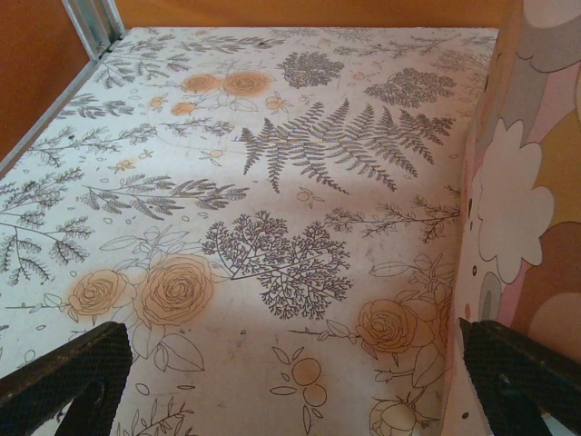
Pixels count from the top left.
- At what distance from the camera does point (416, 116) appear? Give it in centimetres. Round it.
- about 26 centimetres
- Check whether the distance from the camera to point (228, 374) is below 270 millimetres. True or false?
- true
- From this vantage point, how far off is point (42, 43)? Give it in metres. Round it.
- about 0.35 metres
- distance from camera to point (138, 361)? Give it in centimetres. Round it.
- about 16 centimetres
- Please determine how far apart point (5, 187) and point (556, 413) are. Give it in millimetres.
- about 298 millimetres
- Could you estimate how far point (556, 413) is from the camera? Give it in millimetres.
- about 64 millimetres
